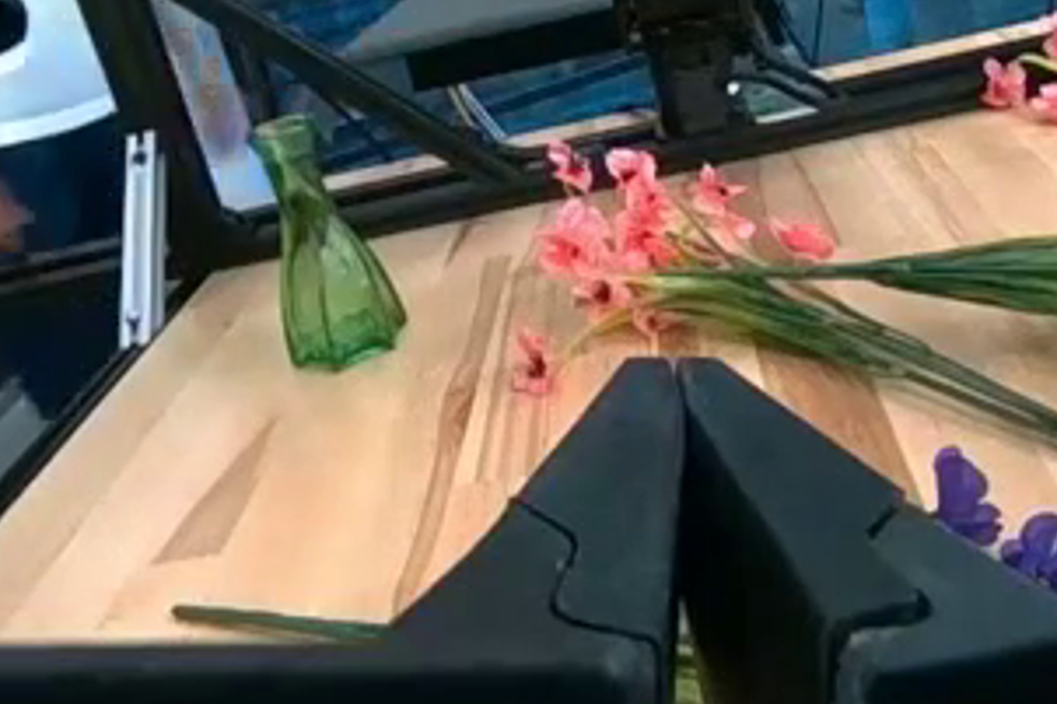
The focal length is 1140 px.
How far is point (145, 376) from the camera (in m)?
0.65
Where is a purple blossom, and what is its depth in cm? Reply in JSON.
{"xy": [964, 488], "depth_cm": 35.6}
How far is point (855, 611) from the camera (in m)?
0.06
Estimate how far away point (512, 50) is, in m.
1.14
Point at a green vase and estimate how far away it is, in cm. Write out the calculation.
Location: (341, 302)
Edge pixels: (311, 123), (351, 361)
Apparent size = √((351 - 311)² + (361 - 123)²) = 241 px
Physical size ≈ 13.0 cm
Distance from the camera = focal length · physical size / apparent size = 1140 · 13.0 / 241 = 61.5 cm
